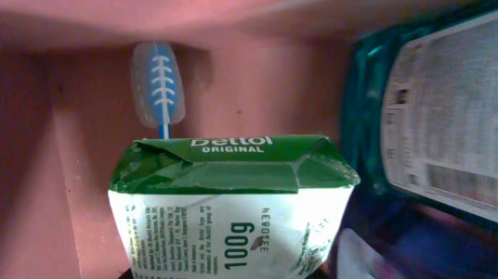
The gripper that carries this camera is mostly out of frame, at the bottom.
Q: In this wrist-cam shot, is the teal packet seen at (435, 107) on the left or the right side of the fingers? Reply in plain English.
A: For the teal packet seen at (435, 107), it's right.
